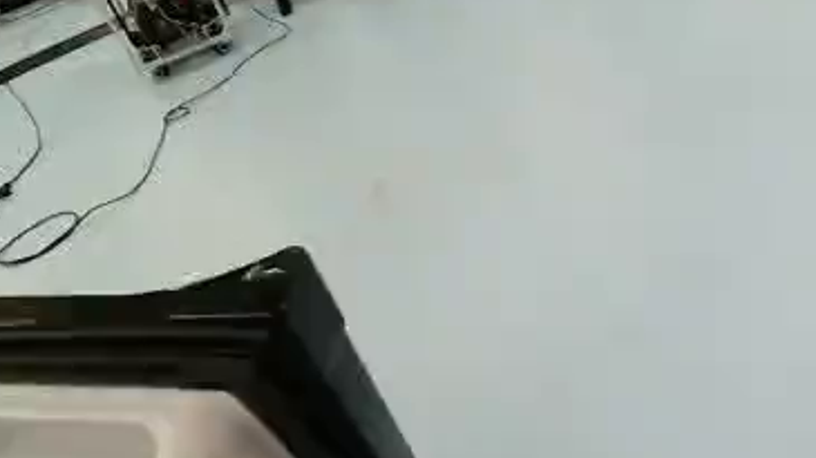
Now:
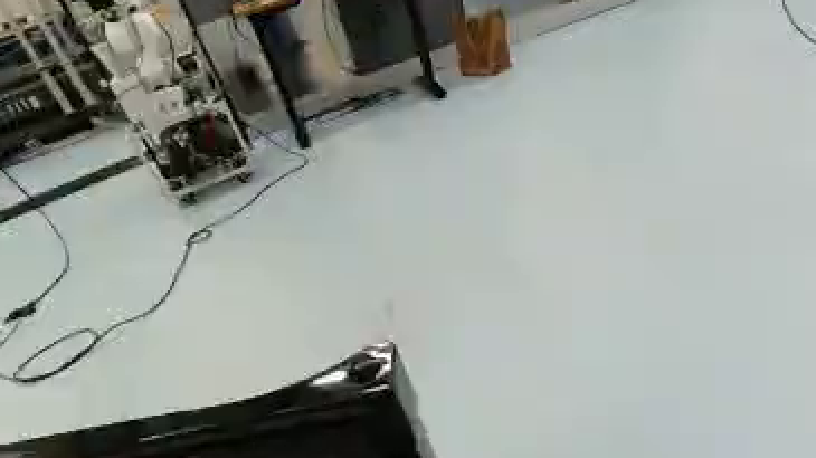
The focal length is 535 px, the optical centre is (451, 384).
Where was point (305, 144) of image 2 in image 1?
[287, 9]
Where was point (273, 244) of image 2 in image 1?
[256, 122]
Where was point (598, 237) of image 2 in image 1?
[596, 118]
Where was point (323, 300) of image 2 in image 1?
[309, 182]
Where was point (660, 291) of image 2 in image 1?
[656, 175]
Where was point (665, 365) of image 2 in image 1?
[653, 250]
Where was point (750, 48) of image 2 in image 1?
out of view
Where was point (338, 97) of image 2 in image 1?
out of view
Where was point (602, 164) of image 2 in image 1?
[607, 37]
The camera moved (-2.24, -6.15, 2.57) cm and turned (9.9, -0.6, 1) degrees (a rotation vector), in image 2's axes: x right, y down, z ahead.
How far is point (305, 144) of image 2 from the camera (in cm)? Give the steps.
In image 1: (287, 9)
Lens distortion: small
Corrected for the turn = (287, 9) rotated by (-9.9, 0.6, -1) degrees = (303, 136)
Shift in y = 136 - 144 = -8 px, too small to triangulate
Depth by eye ≈ 326.3 cm
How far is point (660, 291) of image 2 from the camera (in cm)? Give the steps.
In image 1: (656, 175)
Lens distortion: small
Corrected for the turn = (656, 175) rotated by (-9.9, 0.6, -1) degrees = (649, 272)
Shift in y = 272 - 291 = -19 px
Pixels from centre = 272 - 384 = -112 px
Depth = (focal length * move down - pixels from centre * move ahead) / shift = (535 * (-6.15) - (-112) * 2.57) / (-19) = (-3290.25 - (-287.84)) / (-19) = -3002.41 / (-19) = 158.0 cm
